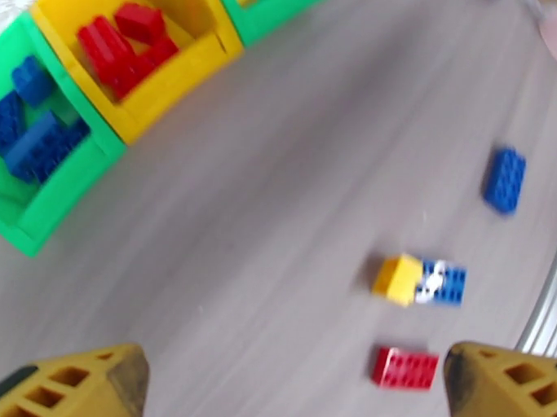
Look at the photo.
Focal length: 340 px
Operator: Robot, is the yellow bin seen at column 199, row 26 under 20cm from your finger tips? (yes/no)
Robot: no
Operator: Fingertips to the red four-stud plastic brick seen at column 138, row 21: how far in cm? Number only.
Robot: 29.0
Operator: For alignment with the red lego seen at column 400, row 368, what lateral step should the arm take in cm? Number only. Positive means right.
Robot: 8.4
Operator: What's the approach-axis offset to the red lego seen at column 400, row 368 from the fingertips in cm? Number only.
Robot: 8.6
Operator: For pointing straight at the red lego seen at column 400, row 368, is the needed shift up or down in the camera frame?
Robot: down
